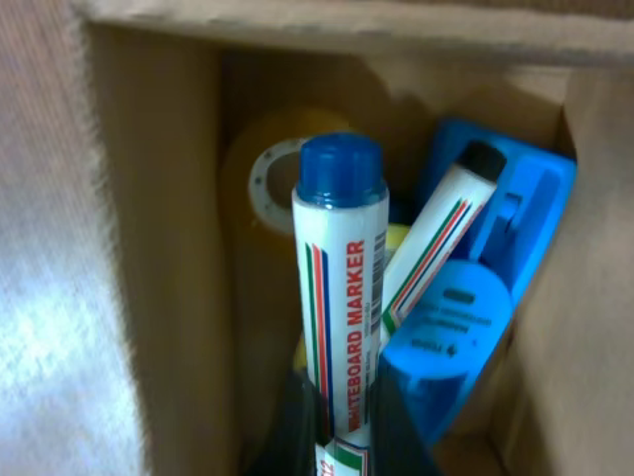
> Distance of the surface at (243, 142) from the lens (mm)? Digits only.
147
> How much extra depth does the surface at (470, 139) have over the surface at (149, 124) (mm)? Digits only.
58
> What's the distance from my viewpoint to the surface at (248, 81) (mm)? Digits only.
154
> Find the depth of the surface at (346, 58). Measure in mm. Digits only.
152
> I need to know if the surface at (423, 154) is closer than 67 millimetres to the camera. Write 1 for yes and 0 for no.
0
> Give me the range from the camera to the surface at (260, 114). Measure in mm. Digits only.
158
